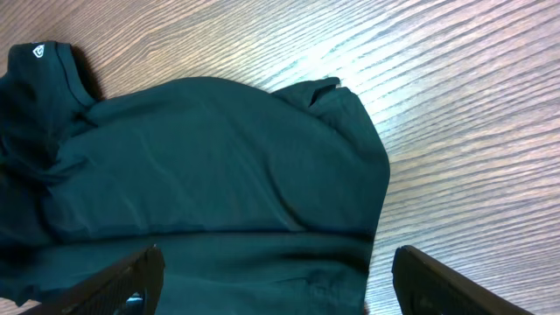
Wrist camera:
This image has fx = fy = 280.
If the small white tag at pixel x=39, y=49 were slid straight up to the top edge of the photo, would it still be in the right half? No.
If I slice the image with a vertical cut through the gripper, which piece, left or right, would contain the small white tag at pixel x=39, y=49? Left.
